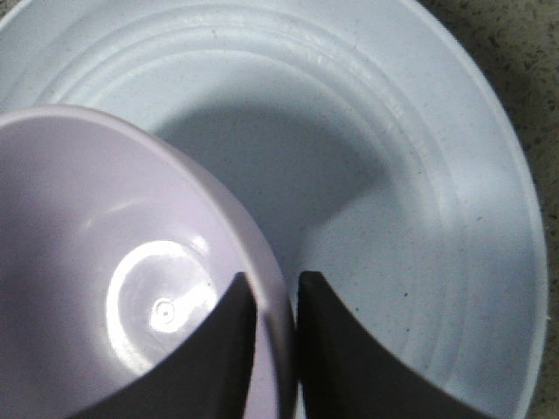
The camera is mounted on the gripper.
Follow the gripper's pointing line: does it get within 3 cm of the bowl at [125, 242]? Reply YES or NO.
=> NO
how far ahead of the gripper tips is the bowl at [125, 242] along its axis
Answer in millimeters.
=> 42
